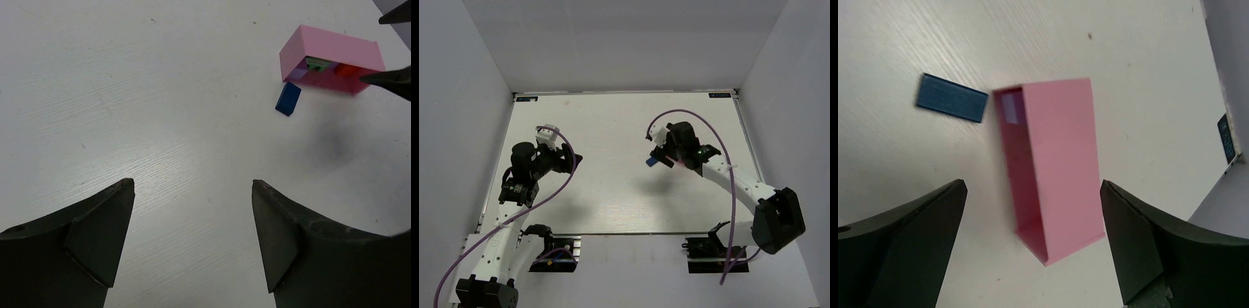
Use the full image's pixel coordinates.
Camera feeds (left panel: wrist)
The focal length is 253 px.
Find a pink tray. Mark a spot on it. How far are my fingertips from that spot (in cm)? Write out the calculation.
Where the fingertips would meet: at (191, 184), depth ≈ 14.9 cm
Pink tray: at (331, 50), depth ≈ 43.1 cm
Ahead = object depth - fingertip depth = 43.1 - 14.9 = 28.2 cm
Right of the fingertips ≈ 23.1 cm
Down from the fingertips ≈ -20.0 cm
Straight-line distance = √(ahead² + right² + down²) = √(28.2² + 23.1² + (-20.0)²) = 41.6 cm
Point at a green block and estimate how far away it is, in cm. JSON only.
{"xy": [315, 63], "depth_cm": 43.5}
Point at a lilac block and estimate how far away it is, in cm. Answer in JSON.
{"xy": [296, 70], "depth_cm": 45.3}
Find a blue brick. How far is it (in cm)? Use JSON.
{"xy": [288, 99], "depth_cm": 44.9}
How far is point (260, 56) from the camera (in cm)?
48.2
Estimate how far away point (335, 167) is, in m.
0.443
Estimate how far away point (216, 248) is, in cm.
34.7
